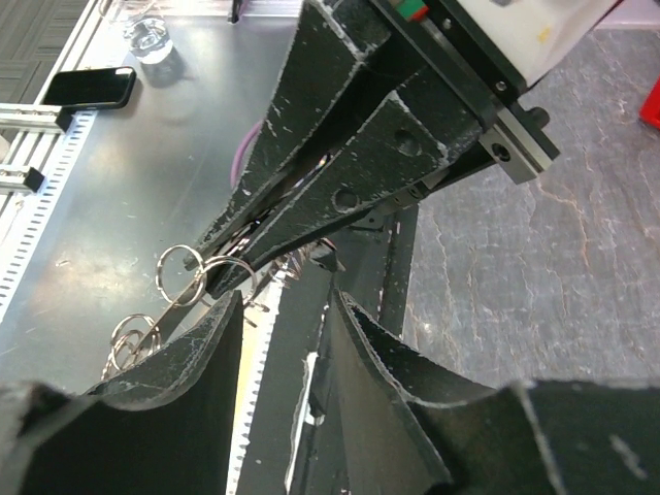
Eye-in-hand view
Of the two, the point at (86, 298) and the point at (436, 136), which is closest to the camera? the point at (436, 136)
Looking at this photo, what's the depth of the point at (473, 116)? 10.5 centimeters
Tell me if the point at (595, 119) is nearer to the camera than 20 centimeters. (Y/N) N
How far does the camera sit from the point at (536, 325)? 48.0 centimeters
